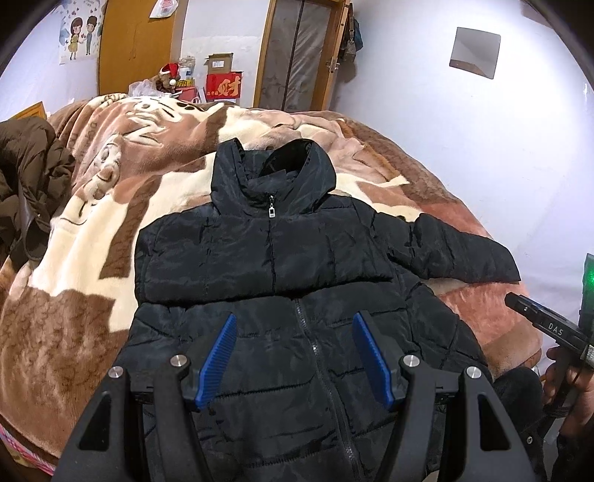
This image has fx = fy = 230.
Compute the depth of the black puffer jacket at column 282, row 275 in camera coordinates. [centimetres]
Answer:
31.7 centimeters, roughly.
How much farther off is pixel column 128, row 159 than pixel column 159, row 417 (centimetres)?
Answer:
Depth difference is 45.1 centimeters.
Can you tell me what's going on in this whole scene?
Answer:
A robotic gripper with blue pads faces a zipped black puffer jacket spread on a patterned blanket, with one sleeve stretched out to the right. Another dark jacket lies at the left, and a hand holds a black device at the right edge. Behind the bed are white walls, a doorway, a wooden cabinet and some boxes.
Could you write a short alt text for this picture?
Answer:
A black puffer jacket laid out on a bed with a brown and cream patterned blanket.
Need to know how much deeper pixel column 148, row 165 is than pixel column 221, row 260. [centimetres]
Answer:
Just about 22.1 centimeters.
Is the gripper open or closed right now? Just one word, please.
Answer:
Open
